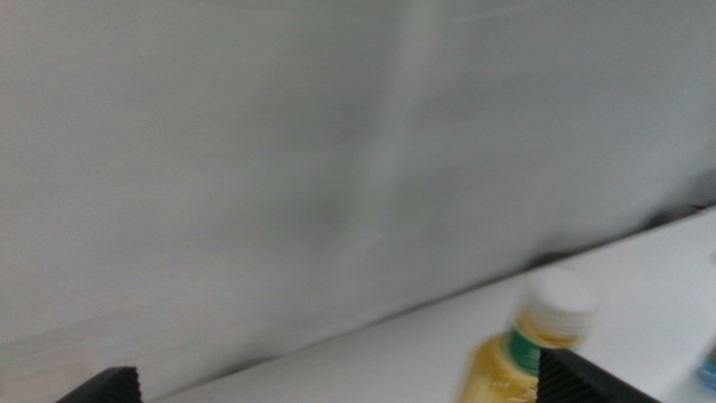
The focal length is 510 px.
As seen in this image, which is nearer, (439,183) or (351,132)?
(351,132)

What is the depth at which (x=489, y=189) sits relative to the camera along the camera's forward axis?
46.0cm

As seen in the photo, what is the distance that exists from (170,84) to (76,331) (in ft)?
0.587

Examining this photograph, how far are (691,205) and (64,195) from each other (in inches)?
29.14

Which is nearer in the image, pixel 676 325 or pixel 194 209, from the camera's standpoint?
pixel 194 209

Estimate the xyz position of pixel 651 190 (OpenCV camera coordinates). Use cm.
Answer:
(35.1, -1.8, 61.8)

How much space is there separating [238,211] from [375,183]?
0.332ft

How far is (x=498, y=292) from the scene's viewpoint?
491 millimetres

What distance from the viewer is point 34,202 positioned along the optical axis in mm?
263

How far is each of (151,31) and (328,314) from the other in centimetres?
29.7

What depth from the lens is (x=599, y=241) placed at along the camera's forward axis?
626mm

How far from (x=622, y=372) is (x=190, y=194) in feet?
1.285

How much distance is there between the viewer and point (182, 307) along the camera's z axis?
360mm

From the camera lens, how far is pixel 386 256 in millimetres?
453

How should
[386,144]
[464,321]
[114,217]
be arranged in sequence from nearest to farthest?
[114,217] → [386,144] → [464,321]

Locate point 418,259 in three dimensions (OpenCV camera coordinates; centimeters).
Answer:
(5.4, 5.0, 47.7)

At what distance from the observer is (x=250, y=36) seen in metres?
0.261

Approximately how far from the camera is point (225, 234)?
336 millimetres

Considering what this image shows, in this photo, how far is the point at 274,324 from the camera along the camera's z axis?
42.9 centimetres

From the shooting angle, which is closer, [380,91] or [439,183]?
[380,91]

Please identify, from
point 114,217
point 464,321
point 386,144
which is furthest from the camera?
point 464,321

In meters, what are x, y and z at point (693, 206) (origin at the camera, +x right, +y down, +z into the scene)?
(0.453, 0.001, 0.696)

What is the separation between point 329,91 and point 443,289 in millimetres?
281
